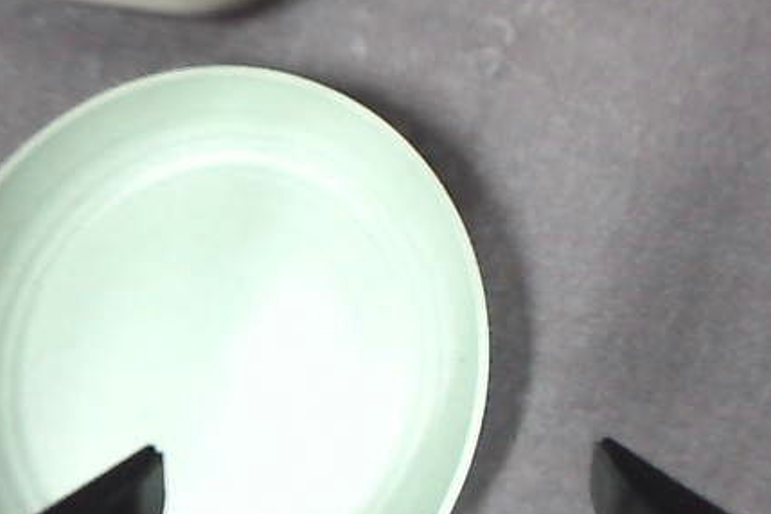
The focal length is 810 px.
[request] With respect to the gripper, is the plate at 24,259 located on the left or on the right?
[reply] left
[request] In the direction the gripper is pointing, how far off is the plate at 24,259 in metres? Digits only.
[reply] 0.174
